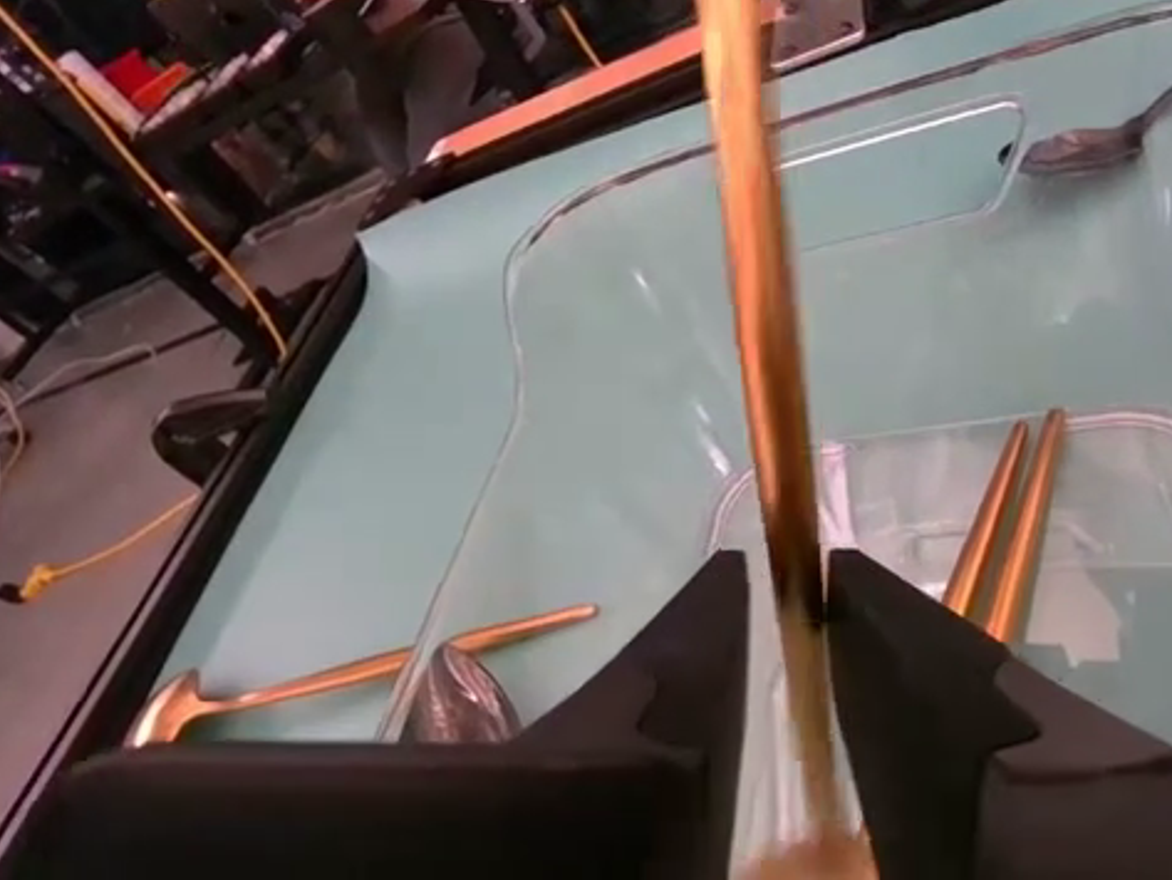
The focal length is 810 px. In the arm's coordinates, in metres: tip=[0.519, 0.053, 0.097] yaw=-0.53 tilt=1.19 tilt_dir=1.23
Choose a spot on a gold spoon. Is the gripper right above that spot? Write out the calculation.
Gold spoon: pixel (358, 675)
Spot straight below the gripper: (957, 837)
Error right in the image ~ -0.189 m
Error up in the image ~ 0.077 m
Image right, in the arm's axes = (cos(yaw), sin(yaw)) = (cos(-0.53), sin(-0.53)) = (0.863, -0.506)
Image up, in the arm's axes = (-sin(yaw), cos(yaw)) = (0.506, 0.863)
Move = error right * image right + error up * image up = -0.189 * (0.863, -0.506) + 0.077 * (0.506, 0.863) = (-0.124, 0.162) m
Goal = tip + move = (0.519, 0.053) + (-0.124, 0.162) = (0.395, 0.215) m
Length of the move = sqrt((-0.124)**2 + 0.162**2) = 0.204 m
Lined up (within 0.02 m)? 0.204 >= 0.02, so no
